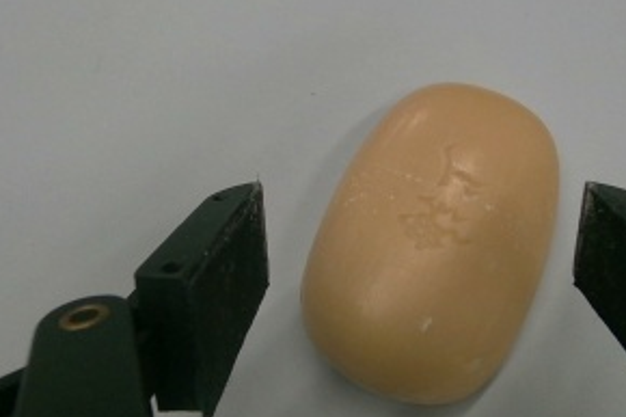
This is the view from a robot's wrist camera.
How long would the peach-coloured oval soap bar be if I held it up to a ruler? 88 mm
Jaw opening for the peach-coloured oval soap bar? 56 mm
